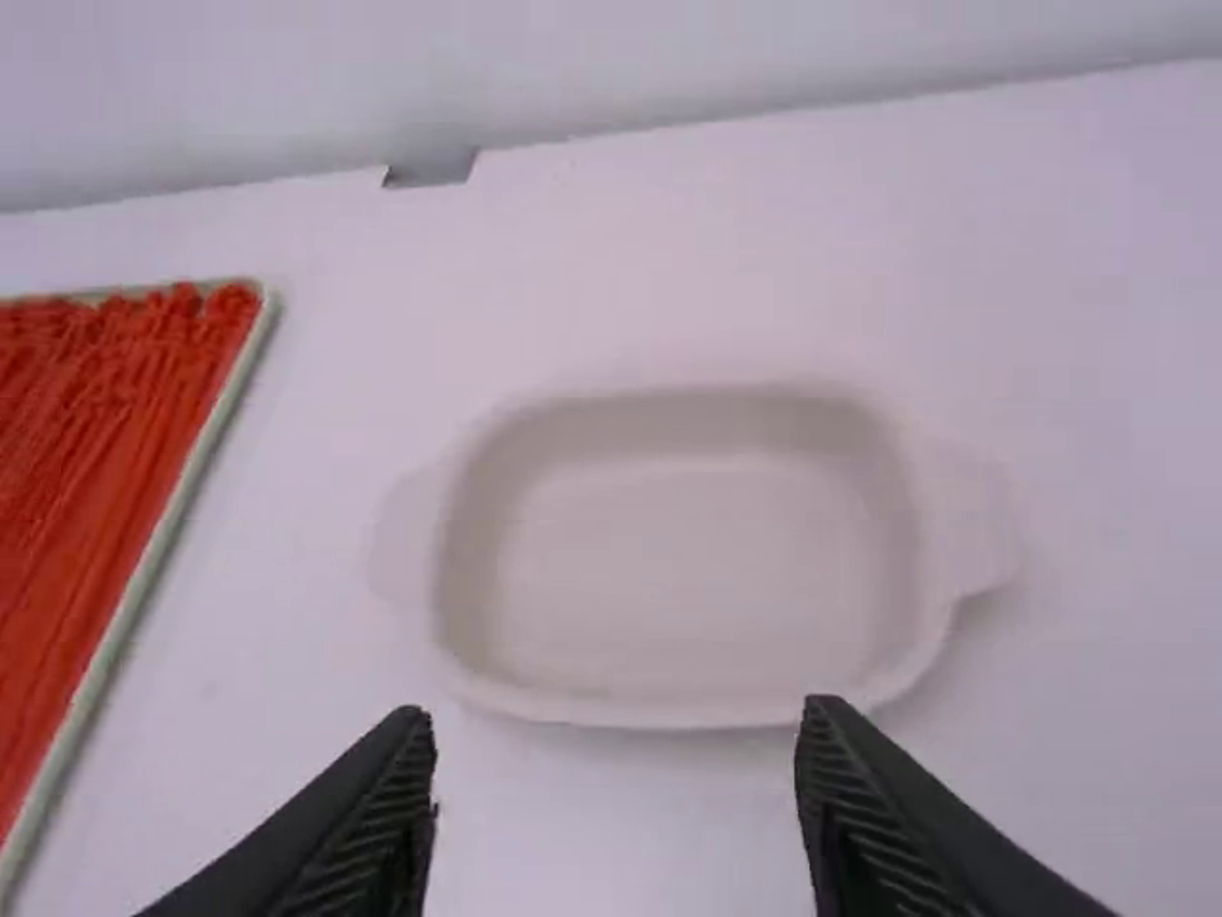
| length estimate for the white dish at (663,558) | 24 cm. |
